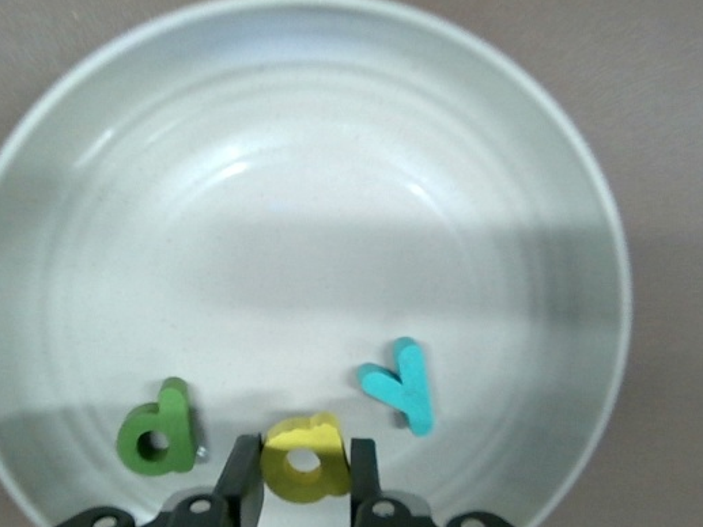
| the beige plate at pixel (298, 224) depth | 169 mm |
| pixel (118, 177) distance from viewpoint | 155 mm |
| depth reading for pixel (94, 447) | 171 mm |
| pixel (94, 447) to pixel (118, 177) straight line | 90 mm |
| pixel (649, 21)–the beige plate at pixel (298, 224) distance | 132 mm |
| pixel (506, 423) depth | 186 mm |
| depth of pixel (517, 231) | 173 mm |
